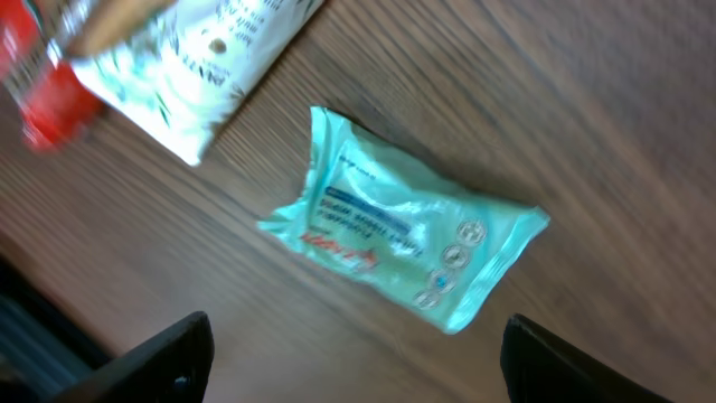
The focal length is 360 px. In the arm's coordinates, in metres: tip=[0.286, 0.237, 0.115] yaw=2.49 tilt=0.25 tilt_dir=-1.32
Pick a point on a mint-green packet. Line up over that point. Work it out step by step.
Mint-green packet: pixel (421, 239)
Going straight down, the gripper lands at: (392, 218)
Error right in the picture ≈ 0.015 m
Error up in the picture ≈ -0.010 m
Picture right, in the arm's axes = (cos(yaw), sin(yaw)) = (cos(2.49), sin(2.49)) = (-0.795, 0.606)
Picture up, in the arm's axes = (-sin(yaw), cos(yaw)) = (-0.606, -0.795)
Move = error right × picture right + error up × picture up = 0.015 × (-0.795, 0.606) + (-0.010) × (-0.606, -0.795) = (-0.006, 0.017) m
Goal = tip + move = (0.286, 0.237) + (-0.006, 0.017) = (0.280, 0.254) m
Length of the move = √((-0.006)² + 0.017²) = 0.018 m
Already lined up (within 0.02 m)? 0.018 < 0.02, so yes
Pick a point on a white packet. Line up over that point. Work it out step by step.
White packet: pixel (177, 77)
Going straight down, the gripper lands at: (392, 218)
Error right in the picture ≈ -0.106 m
Error up in the picture ≈ 0.069 m
Picture right, in the arm's axes = (cos(yaw), sin(yaw)) = (cos(2.49), sin(2.49)) = (-0.795, 0.606)
Picture up, in the arm's axes = (-sin(yaw), cos(yaw)) = (-0.606, -0.795)
Move = error right × picture right + error up × picture up = -0.106 × (-0.795, 0.606) + 0.069 × (-0.606, -0.795) = (0.042, -0.119) m
Goal = tip + move = (0.286, 0.237) + (0.042, -0.119) = (0.328, 0.118) m
Length of the move = √(0.042² + (-0.119)²) = 0.126 m
Already lined up (within 0.02 m)? 0.126 ≥ 0.02, so no
